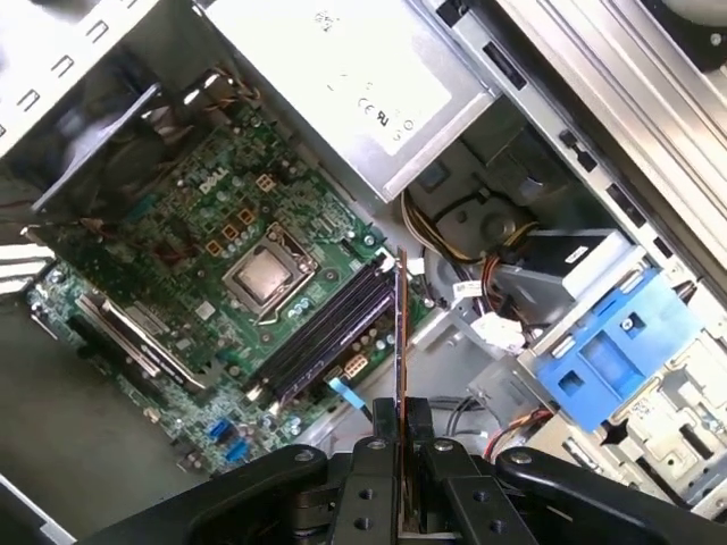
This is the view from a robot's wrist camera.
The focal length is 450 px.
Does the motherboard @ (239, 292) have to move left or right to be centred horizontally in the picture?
right

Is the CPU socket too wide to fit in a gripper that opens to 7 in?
nope

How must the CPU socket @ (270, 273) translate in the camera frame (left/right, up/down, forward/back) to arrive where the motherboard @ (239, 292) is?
left 1.0 in / down 0.6 in / forward 0.0 in

